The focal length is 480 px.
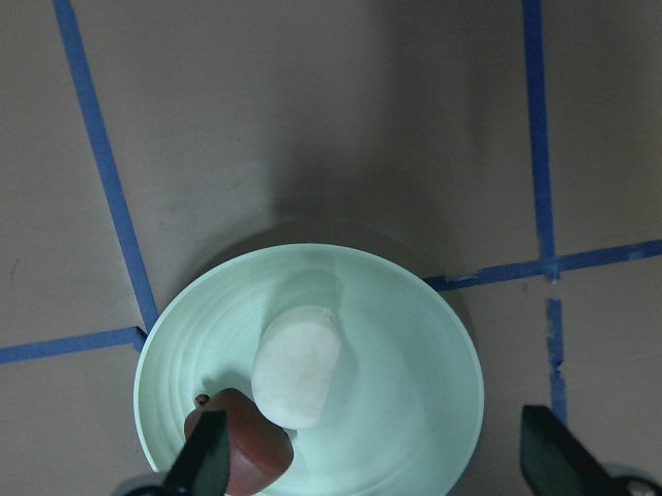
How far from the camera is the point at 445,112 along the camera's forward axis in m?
0.263

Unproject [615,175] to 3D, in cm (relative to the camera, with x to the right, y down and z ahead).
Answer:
(16.2, -4.3, 27.5)

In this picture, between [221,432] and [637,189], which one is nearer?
[221,432]

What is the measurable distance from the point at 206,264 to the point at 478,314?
0.547 feet

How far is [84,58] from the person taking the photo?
25.1 cm

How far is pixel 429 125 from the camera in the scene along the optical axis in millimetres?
265

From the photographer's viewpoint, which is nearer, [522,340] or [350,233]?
[350,233]

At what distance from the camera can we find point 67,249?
0.906 feet

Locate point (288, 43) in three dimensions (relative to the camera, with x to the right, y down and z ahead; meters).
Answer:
(-0.024, -0.109, 0.252)

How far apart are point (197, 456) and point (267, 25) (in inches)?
8.41

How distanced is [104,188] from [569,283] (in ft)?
0.909

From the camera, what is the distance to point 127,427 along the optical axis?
306mm

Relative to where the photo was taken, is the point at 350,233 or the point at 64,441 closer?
the point at 350,233

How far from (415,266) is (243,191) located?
0.109 m

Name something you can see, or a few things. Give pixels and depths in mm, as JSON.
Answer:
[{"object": "white bun", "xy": [298, 367], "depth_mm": 253}, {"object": "plate", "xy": [414, 363], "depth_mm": 294}, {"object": "brown bun", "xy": [243, 450], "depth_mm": 264}]

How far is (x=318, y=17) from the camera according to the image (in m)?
0.250

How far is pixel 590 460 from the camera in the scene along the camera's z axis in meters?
0.113

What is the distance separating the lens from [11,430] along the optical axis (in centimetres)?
30.4
